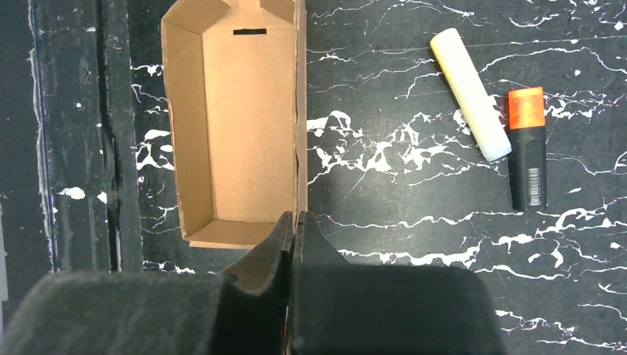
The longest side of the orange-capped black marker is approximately 103 mm.
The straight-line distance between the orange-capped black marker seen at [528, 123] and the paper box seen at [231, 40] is 264 mm.
